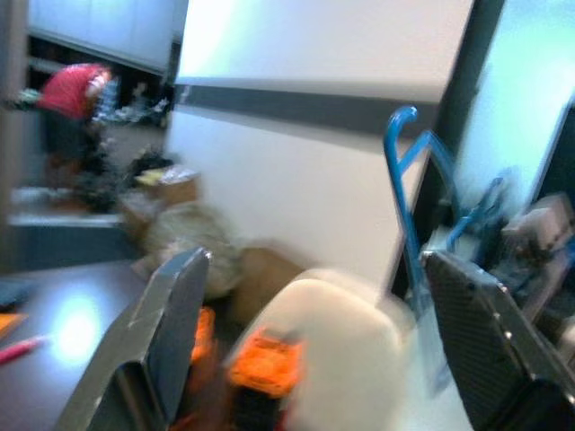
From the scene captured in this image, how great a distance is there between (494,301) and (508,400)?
0.065 ft

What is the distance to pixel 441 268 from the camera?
9.9cm

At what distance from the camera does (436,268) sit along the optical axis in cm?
10.2

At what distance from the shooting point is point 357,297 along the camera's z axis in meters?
0.642

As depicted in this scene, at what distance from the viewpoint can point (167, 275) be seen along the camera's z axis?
87 millimetres

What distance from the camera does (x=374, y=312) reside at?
1.999 ft

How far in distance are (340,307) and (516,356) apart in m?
0.602

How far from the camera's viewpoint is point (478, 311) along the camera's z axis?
0.266ft

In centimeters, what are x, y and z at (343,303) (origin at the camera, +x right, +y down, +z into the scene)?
(9.6, 15.9, 65.4)

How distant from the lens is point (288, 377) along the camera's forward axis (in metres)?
0.366

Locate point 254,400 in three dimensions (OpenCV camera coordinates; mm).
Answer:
(-36, 190, 372)

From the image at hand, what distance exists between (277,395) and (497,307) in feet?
1.097

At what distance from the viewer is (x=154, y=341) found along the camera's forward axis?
0.230 ft

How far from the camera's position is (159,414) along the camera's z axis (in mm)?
71

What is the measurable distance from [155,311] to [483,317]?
70 millimetres

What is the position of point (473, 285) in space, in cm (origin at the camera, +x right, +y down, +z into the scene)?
(4.3, 1.6, 8.5)

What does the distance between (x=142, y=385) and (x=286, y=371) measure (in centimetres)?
33.0
